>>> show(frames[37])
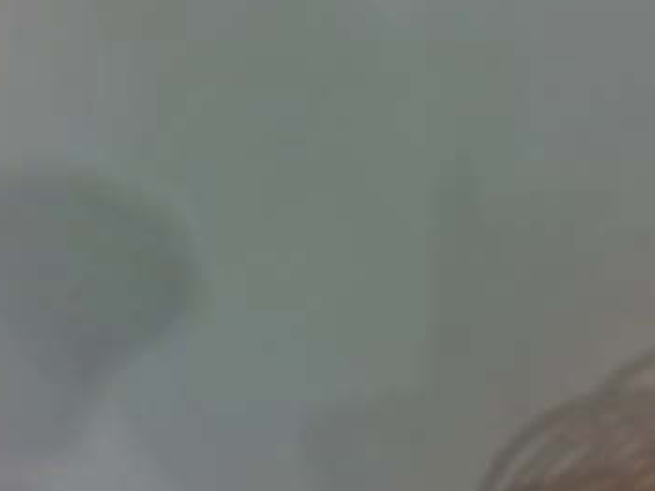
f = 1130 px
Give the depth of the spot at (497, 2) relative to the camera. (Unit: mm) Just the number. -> 238
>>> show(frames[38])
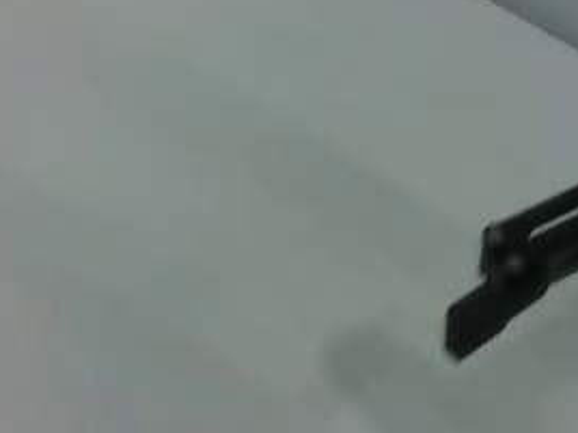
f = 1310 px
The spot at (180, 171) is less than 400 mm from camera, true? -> nope
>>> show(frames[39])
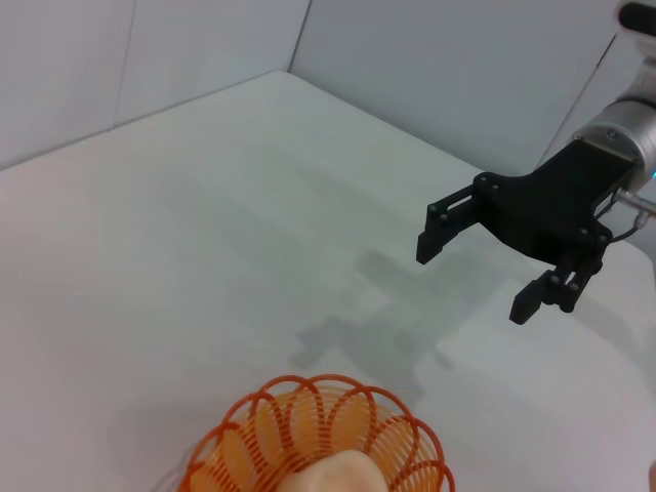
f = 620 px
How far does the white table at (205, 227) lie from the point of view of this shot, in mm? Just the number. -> 545
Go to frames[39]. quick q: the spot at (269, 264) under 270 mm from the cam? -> nope
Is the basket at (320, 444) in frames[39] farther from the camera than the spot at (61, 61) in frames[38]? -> nope
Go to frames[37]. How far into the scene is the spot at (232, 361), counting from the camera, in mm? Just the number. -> 206
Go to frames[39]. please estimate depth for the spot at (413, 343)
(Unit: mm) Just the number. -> 517
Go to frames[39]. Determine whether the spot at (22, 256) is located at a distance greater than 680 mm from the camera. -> nope
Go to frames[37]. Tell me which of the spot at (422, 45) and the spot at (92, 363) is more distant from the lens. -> spot at (422, 45)
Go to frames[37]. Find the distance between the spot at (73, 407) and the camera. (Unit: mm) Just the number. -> 196
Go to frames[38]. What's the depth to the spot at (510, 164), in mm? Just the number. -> 732
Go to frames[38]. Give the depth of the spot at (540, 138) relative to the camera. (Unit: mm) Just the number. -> 773
